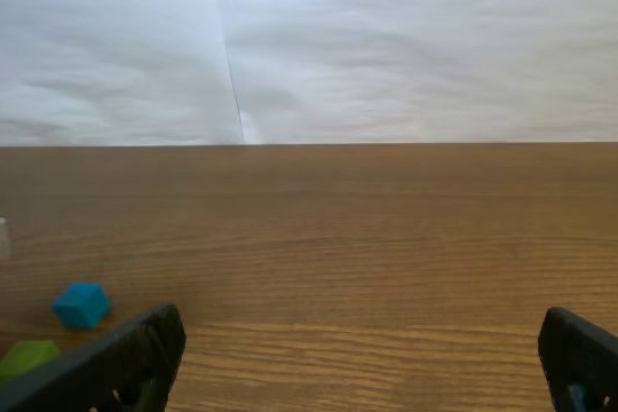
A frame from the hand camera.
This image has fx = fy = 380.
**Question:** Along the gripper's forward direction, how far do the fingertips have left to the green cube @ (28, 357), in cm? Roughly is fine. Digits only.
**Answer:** 10

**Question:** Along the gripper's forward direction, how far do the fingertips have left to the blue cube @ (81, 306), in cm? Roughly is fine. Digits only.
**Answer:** 16

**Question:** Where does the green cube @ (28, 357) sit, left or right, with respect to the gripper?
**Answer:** left

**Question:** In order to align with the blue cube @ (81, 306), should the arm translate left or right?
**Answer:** left

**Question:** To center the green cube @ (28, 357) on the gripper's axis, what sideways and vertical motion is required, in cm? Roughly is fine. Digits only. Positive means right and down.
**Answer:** -24, 14

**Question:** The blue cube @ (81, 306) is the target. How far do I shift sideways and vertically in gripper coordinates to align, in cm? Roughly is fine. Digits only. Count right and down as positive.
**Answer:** -23, 14

